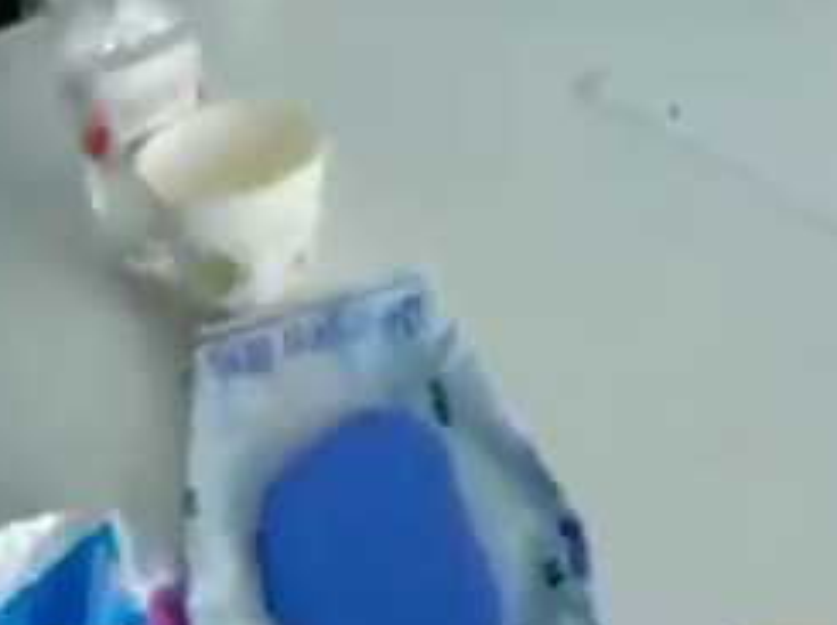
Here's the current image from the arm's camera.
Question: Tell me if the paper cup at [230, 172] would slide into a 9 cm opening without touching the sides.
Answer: Yes

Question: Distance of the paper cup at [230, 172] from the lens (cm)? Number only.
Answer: 27.4

